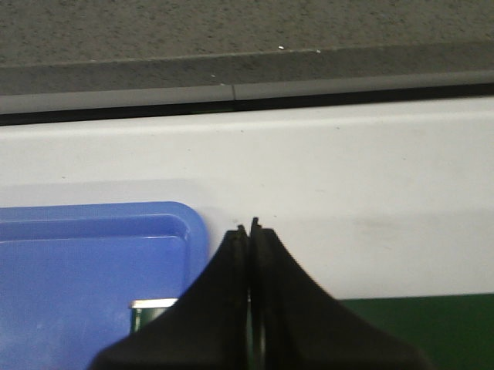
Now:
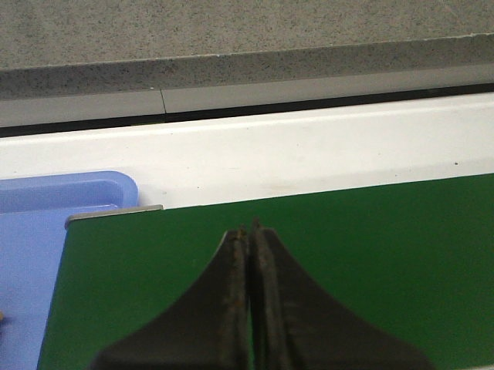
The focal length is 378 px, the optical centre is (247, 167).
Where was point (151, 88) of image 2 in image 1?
[221, 84]
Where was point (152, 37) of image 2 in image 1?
[224, 10]
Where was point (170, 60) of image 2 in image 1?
[251, 57]
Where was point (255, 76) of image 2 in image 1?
[362, 72]
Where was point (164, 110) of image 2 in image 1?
[233, 98]
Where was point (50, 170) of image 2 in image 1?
[105, 180]
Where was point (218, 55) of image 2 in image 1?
[317, 50]
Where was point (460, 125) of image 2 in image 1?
out of view
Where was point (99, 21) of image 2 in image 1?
out of view
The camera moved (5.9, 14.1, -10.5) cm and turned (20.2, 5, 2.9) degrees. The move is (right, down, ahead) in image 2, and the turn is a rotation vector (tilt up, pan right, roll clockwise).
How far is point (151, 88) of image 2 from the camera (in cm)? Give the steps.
In image 1: (221, 84)
Lens distortion: small
Without the rotation = (221, 84) rotated by (-20.2, -5, -2.9) degrees = (187, 221)
Parallax in y = 221 - 88 = 133 px
Pixels from centre = 221 - 167 = 54 px
Depth = (focal length * move down - pixels from centre * move ahead) / parallax = (378 * 14.1 - 54 * (-10.5)) / 133 = (5329.8 - (-567)) / 133 = 5896.8 / 133 = 44.3 cm
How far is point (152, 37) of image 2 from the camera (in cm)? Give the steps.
In image 1: (224, 10)
Lens distortion: small
Without the rotation = (224, 10) rotated by (-20.2, -5, -2.9) degrees = (189, 153)
Parallax in y = 153 - 37 = 116 px
Pixels from centre = 153 - 167 = -14 px
Depth = (focal length * move down - pixels from centre * move ahead) / parallax = (378 * 14.1 - (-14) * (-10.5)) / 116 = (5329.8 - 147) / 116 = 5182.8 / 116 = 44.7 cm
